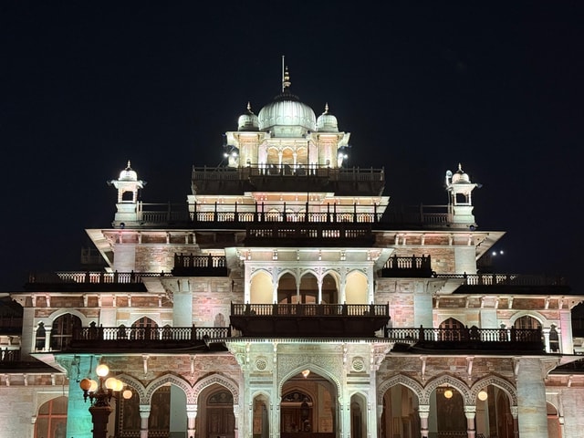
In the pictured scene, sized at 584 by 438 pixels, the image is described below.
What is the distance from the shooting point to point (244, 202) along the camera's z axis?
54.1 meters

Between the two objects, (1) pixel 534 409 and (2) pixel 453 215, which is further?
(2) pixel 453 215

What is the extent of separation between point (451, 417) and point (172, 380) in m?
16.4

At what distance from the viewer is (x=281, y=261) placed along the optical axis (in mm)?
42438

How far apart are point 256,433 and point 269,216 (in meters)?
12.8

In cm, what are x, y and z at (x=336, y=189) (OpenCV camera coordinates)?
(285, -191, 5503)

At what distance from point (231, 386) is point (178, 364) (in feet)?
9.34

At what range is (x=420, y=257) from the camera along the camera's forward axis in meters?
48.3

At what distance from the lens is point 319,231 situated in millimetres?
42625

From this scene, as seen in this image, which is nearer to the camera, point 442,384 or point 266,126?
point 442,384

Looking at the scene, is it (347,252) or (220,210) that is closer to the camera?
(347,252)

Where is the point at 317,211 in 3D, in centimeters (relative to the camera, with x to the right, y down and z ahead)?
(157, -49, 5347)

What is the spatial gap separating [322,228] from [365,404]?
8.89 m

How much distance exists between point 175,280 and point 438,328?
1421 cm

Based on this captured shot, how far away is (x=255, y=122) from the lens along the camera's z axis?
58.3m

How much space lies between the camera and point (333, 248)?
42.2 meters

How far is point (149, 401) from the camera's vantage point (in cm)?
4188

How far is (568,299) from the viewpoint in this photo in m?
50.2

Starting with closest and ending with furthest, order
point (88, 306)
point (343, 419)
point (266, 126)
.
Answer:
point (343, 419)
point (88, 306)
point (266, 126)

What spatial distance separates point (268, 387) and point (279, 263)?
6.08 m

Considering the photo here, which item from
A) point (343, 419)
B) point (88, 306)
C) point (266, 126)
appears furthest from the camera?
point (266, 126)

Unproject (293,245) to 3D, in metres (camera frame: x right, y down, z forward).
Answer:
(0.07, 1.28, 42.09)

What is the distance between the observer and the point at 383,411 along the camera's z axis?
48875 mm
